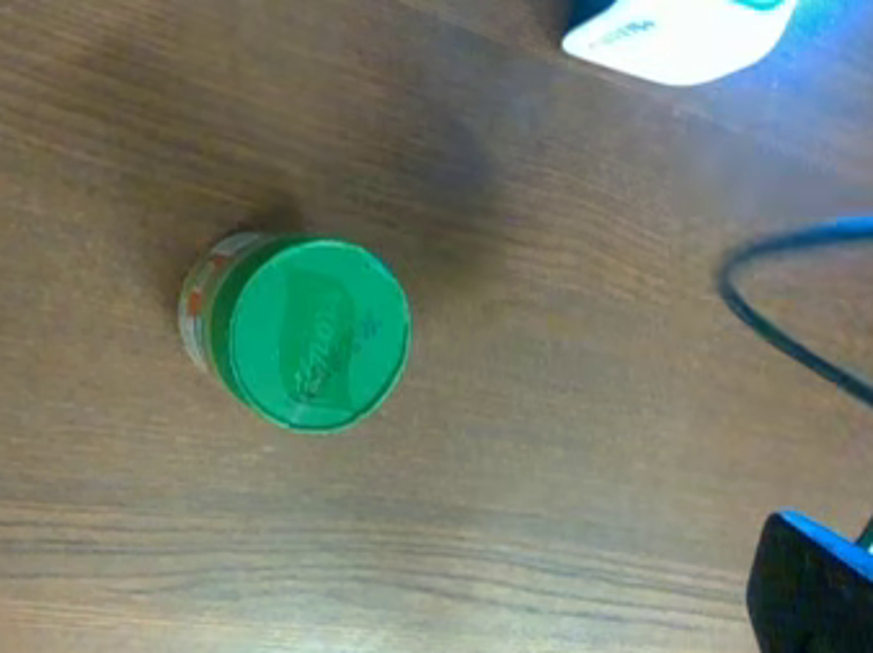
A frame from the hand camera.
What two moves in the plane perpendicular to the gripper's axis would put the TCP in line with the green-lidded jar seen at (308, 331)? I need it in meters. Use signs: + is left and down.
(0.012, 0.069)
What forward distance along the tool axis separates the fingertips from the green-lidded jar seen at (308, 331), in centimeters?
17.1
